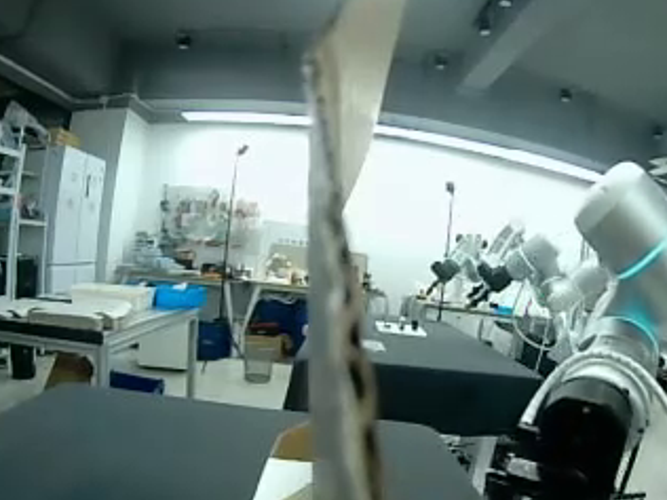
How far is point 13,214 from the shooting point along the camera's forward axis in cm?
277.5

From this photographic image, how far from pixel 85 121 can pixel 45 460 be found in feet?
15.814

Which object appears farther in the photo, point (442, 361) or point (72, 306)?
point (72, 306)

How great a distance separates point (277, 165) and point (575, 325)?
3.747 metres

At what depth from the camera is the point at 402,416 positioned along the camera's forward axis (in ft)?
3.712

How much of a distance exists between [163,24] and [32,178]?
2.035m

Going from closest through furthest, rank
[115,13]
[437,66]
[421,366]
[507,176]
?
[421,366] < [115,13] < [437,66] < [507,176]

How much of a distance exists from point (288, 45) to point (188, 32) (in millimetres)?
1063

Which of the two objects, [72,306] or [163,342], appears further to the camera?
[163,342]

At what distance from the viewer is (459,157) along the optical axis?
192.92 inches

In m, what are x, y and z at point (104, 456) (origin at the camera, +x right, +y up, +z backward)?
(-0.287, -0.245, -0.454)

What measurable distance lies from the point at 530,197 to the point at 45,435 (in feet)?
17.317

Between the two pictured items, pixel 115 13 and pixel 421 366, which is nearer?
pixel 421 366

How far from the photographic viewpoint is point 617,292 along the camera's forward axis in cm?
41.5

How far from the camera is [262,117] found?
4.729 meters

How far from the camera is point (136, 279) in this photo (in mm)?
4354

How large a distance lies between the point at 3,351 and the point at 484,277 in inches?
134.05

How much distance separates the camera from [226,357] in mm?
4026

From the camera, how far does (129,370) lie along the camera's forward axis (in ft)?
10.504

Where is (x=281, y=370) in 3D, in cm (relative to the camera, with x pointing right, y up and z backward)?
(-45.9, -105.8, -381.2)

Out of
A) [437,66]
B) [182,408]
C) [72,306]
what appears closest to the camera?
[182,408]

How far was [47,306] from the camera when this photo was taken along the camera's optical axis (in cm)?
136.5

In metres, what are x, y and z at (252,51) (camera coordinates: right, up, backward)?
(-0.861, 2.214, -4.496)
